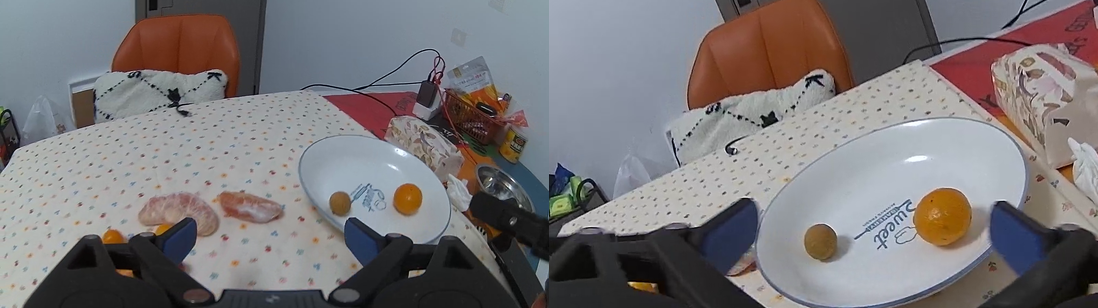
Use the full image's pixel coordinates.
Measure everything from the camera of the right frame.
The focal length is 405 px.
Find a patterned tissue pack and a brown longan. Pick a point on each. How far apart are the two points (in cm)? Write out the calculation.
Patterned tissue pack: at (1059, 97), depth: about 28.1 cm
Brown longan: at (821, 241), depth: about 28.2 cm
Difference in the image plane: about 20.7 cm
Depth difference = 28.2 - 28.1 = 0.1 cm
Total distance = sqrt(difference in the image plane^2 + depth difference^2) = sqrt(20.7^2 + 0.1^2) = 20.7 cm
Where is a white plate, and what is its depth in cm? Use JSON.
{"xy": [860, 178], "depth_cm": 35.8}
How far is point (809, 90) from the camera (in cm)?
90.4
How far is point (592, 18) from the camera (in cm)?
149.0
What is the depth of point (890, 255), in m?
0.272
